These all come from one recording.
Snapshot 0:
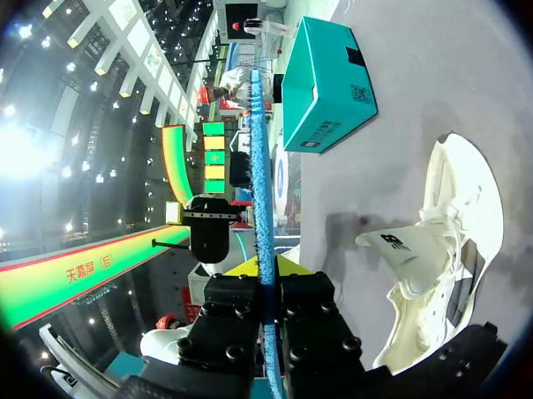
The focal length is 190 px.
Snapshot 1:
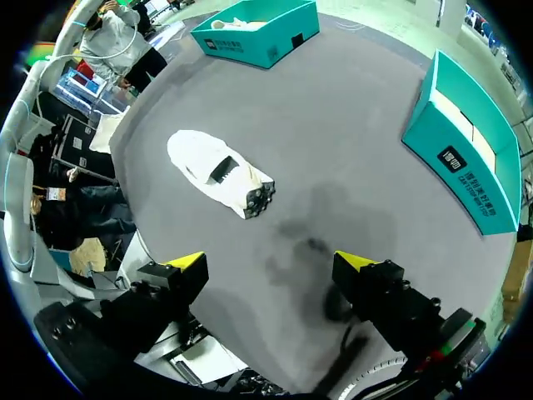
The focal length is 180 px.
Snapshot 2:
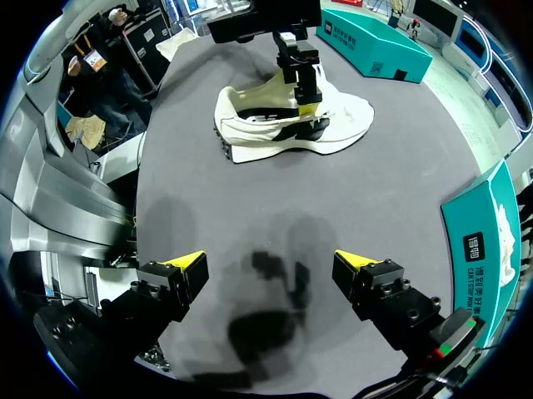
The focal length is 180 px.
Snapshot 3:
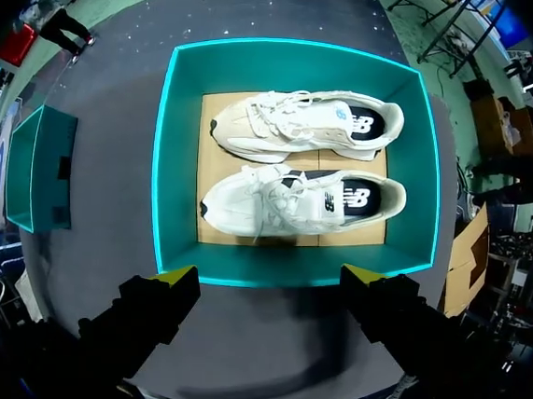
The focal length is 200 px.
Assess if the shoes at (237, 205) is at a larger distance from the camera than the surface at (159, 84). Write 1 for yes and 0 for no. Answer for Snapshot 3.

0

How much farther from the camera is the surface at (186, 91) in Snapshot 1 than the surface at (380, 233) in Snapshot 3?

0.17 m

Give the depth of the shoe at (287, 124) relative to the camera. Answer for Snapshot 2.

approximately 0.24 m

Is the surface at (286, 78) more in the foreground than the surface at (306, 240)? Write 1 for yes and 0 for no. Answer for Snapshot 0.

1

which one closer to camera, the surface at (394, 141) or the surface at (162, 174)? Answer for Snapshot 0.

the surface at (394, 141)

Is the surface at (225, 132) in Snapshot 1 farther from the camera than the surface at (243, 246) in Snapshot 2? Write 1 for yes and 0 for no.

1

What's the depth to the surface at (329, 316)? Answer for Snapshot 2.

approximately 0.20 m

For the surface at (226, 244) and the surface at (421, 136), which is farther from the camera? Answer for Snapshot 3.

the surface at (226, 244)

